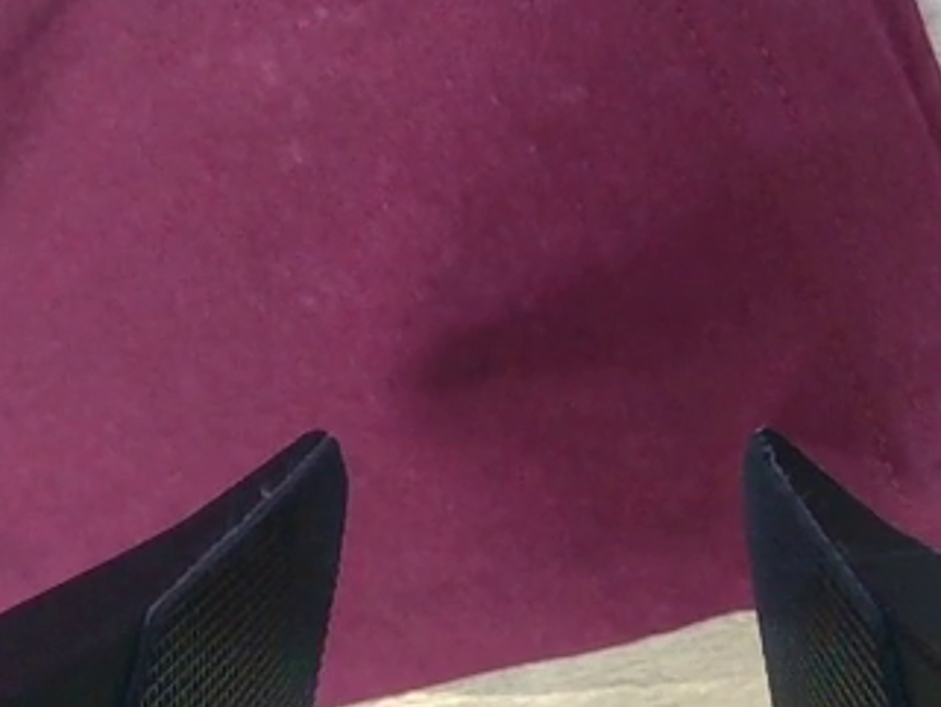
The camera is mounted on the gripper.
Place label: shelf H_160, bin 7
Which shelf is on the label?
The label says shelf H_160.

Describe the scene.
A piece of maroon fabric fills most of the view, with soft shadows and gentle folds across it. A pale, wood-like surface shows along the bottom edge and at the top right corner. Two dark, textured gripper fingers reach in from the lower corners.

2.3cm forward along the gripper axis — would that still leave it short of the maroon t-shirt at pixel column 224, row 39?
yep

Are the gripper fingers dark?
Yes, both gripper fingers are dark.

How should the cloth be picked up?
Pinch a fold or an edge of the fabric gently and lift it slowly so it doesn't snag.

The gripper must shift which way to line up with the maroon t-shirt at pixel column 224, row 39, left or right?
left

